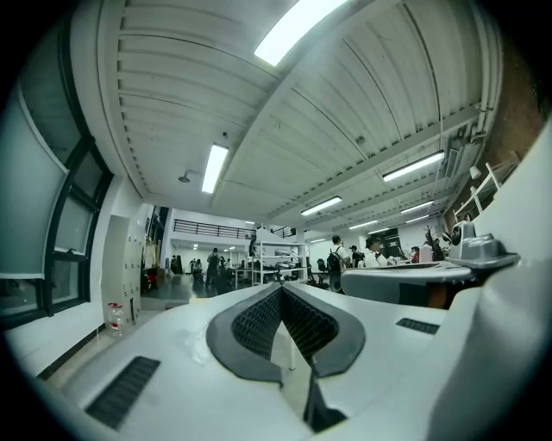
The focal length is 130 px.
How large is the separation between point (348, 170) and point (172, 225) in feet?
23.911

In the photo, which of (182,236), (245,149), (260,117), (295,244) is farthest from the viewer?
(182,236)

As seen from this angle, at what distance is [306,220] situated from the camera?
4.999 metres

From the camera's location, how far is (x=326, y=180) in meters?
2.555

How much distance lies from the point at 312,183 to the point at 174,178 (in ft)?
9.386

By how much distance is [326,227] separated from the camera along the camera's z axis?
5376 millimetres

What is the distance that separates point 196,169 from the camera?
2004 mm

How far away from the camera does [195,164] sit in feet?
6.152

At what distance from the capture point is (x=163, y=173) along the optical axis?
1.937 meters

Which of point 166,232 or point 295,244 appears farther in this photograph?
point 166,232

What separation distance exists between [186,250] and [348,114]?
7552mm

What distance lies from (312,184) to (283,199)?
0.889 metres

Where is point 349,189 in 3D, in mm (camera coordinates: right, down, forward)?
(1685, -738, 2840)

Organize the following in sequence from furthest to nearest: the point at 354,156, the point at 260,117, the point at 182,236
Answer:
the point at 182,236 → the point at 354,156 → the point at 260,117

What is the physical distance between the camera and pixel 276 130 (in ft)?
4.855

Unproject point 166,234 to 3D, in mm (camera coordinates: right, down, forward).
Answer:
(-5558, 736, 5296)

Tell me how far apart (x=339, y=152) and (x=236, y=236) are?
562.1 centimetres

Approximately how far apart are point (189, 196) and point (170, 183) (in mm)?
658

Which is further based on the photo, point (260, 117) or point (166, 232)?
point (166, 232)

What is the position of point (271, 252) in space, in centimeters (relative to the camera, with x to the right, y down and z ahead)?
(-23.4, 101.9, 395.1)

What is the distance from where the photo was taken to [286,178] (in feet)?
8.164

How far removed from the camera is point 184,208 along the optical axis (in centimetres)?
291.8

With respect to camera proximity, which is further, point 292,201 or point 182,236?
point 182,236
